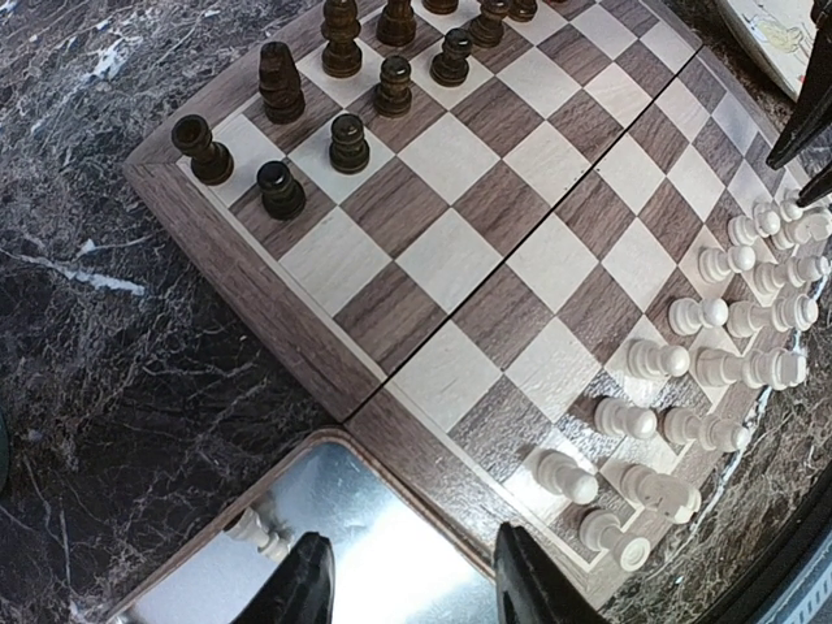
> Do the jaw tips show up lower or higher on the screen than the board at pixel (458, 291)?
lower
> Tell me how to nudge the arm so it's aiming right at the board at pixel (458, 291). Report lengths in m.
0.017 meters right / 0.028 meters up
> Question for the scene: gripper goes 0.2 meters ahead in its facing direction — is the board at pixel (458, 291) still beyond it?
no
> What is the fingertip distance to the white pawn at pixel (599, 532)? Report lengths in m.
0.098 meters
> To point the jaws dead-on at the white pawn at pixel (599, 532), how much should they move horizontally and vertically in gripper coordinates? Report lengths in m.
0.074 meters right / 0.052 meters down
